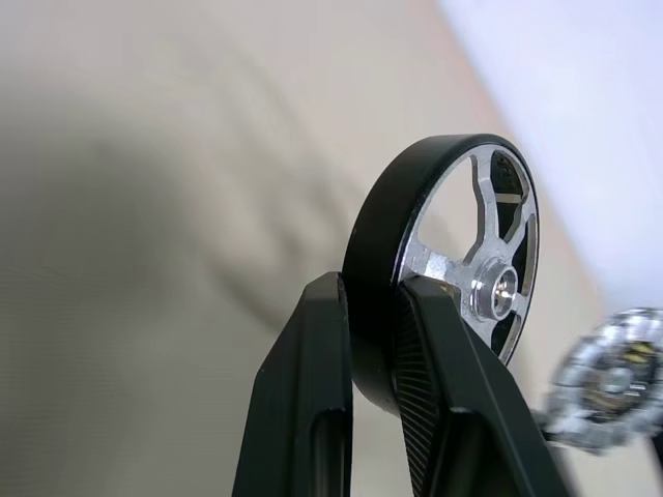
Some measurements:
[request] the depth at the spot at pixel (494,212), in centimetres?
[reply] 12.0cm
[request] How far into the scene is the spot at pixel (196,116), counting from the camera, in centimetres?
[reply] 15.5cm
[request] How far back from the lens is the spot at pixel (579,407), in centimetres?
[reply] 21.4cm
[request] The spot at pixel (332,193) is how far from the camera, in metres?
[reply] 0.205m
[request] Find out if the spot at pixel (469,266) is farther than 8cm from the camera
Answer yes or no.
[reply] Yes
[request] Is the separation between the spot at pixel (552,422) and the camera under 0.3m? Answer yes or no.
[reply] Yes
